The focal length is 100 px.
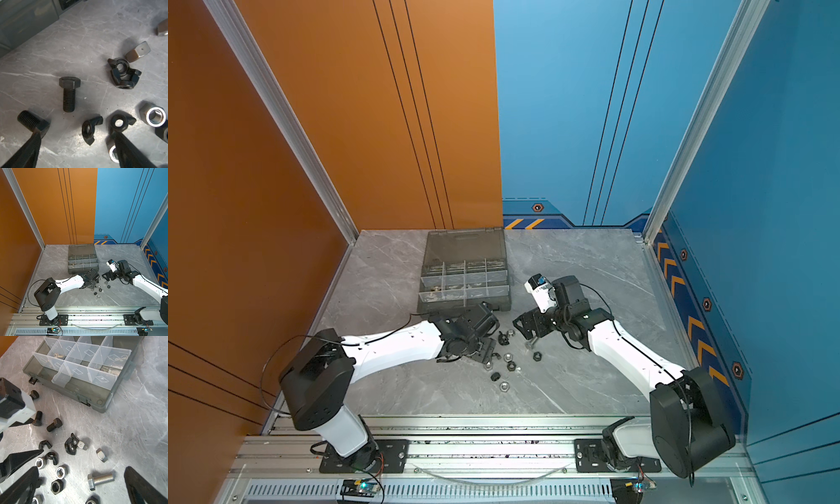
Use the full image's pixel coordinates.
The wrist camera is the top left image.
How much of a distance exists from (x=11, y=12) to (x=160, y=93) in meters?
0.186

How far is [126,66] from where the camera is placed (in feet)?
0.412

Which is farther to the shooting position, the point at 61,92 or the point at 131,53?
the point at 61,92

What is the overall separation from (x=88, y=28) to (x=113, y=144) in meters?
0.144

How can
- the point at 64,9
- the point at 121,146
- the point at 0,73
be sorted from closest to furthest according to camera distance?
the point at 121,146, the point at 64,9, the point at 0,73

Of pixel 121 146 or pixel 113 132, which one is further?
pixel 113 132

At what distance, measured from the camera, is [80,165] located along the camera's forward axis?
0.455 ft

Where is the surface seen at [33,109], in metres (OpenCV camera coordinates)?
(-0.073, 0.033, 0.135)

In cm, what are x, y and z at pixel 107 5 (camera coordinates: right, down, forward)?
(3.1, -9.6, 12.8)

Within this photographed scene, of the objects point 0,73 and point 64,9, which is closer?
point 64,9

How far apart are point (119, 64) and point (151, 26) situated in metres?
0.059

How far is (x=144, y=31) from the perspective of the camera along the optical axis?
12.9 centimetres

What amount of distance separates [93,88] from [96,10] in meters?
0.096

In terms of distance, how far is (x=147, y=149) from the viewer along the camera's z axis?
137 millimetres

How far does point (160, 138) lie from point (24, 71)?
7.66 inches

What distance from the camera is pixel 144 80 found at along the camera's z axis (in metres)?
0.132

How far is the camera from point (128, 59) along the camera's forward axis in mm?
118

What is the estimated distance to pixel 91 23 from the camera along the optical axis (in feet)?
0.424

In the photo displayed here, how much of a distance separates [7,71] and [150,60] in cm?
19.7

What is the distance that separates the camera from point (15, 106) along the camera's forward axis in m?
0.135

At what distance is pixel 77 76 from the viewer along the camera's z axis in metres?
0.133

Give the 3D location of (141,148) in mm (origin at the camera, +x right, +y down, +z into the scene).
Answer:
(77, 81, 137)

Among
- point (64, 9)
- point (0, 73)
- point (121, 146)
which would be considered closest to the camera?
point (121, 146)
